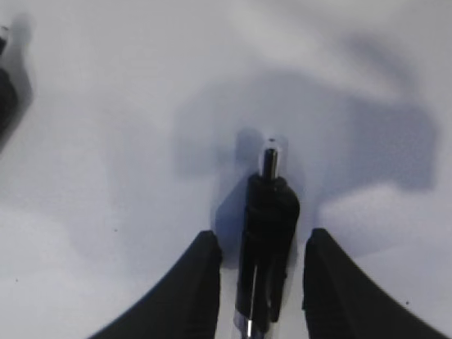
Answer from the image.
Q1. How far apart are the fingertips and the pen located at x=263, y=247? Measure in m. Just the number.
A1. 0.004

